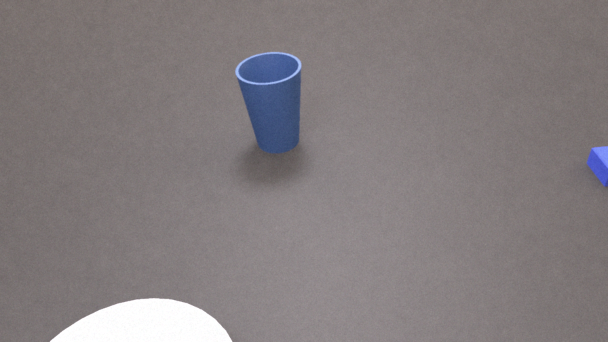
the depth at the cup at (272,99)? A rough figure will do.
54 centimeters
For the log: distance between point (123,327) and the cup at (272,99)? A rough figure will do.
26 centimeters
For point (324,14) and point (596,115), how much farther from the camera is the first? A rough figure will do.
28 centimeters
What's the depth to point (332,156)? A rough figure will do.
58 centimeters
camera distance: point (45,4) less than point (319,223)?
No
